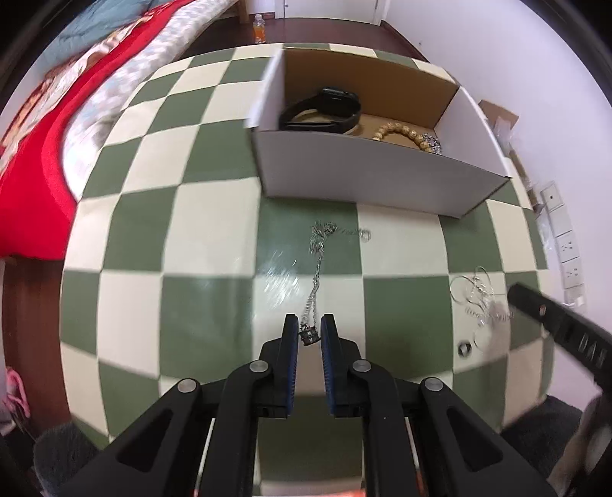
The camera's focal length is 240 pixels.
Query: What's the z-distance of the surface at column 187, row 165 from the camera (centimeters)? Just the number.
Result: 18.5
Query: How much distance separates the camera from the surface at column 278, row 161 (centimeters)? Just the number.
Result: 13.6
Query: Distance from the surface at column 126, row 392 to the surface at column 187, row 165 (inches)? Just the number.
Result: 8.3
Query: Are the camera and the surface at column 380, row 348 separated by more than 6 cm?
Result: Yes.
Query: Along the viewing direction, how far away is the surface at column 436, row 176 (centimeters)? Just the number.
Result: 13.3
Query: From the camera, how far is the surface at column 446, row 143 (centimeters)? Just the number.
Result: 19.3
